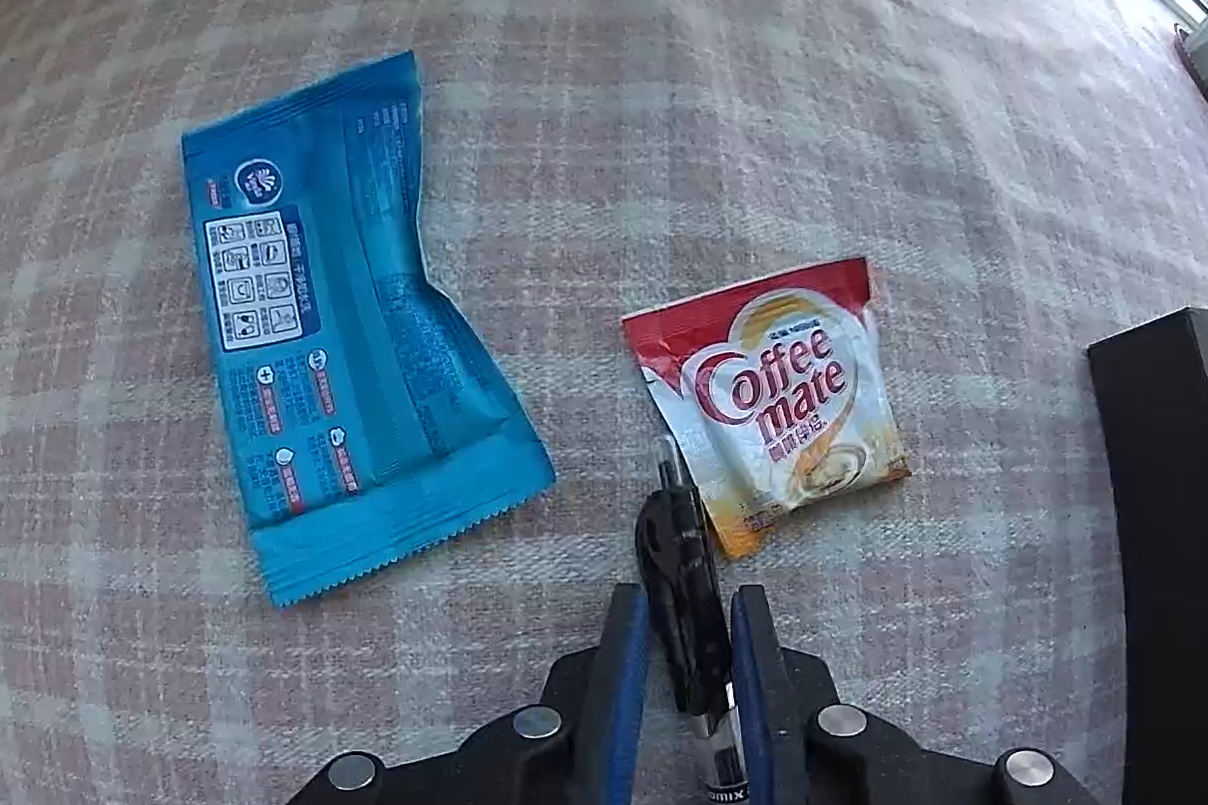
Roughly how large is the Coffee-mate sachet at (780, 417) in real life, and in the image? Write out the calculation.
Physical size ≈ 5.1 cm
Endpoints: (741, 283), (806, 505)
Size in pixels = √((806 − 741)² + (505 − 283)²) = 231 px
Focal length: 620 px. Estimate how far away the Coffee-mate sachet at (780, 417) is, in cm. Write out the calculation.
Distance = focal length × physical size ÷ size in pixels = 620 × 5.1 ÷ 231 = 13.7 cm
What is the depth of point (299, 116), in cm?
11.2
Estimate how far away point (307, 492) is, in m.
0.102
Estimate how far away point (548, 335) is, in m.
0.122
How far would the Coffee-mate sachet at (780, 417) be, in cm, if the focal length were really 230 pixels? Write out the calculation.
Distance = focal length × physical size ÷ size in pixels = 230 × 5.1 ÷ 231 = 5.1 cm
